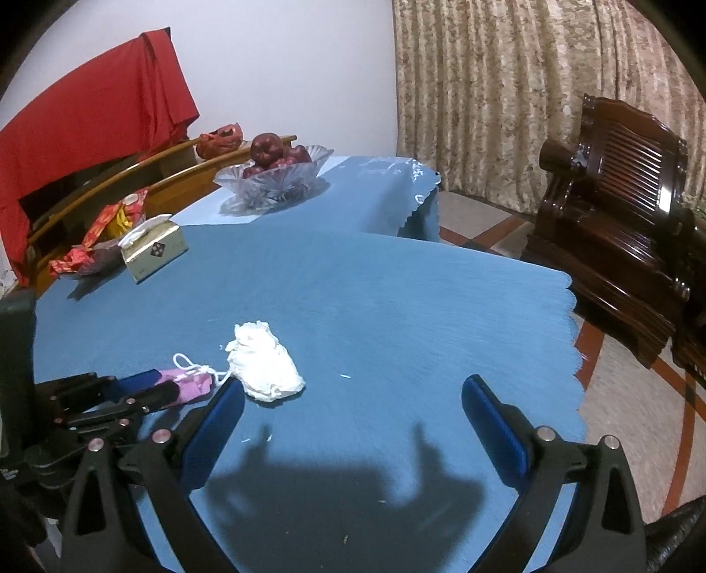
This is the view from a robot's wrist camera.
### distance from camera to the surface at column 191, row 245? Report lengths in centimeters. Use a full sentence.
The distance between the lens and the surface at column 191, row 245 is 42 cm.

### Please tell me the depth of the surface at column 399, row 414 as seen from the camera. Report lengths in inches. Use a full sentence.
Seen from the camera, the surface at column 399, row 414 lies at a depth of 7 in.

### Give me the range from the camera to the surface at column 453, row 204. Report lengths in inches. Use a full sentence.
Relative to the camera, the surface at column 453, row 204 sits at a depth of 69 in.

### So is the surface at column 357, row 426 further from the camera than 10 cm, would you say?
yes

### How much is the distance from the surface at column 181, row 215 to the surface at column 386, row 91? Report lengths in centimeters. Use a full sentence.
Taking depth into account, the surface at column 181, row 215 and the surface at column 386, row 91 are 209 cm apart.

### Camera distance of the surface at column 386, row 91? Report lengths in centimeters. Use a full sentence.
The z-distance from the camera to the surface at column 386, row 91 is 179 cm.

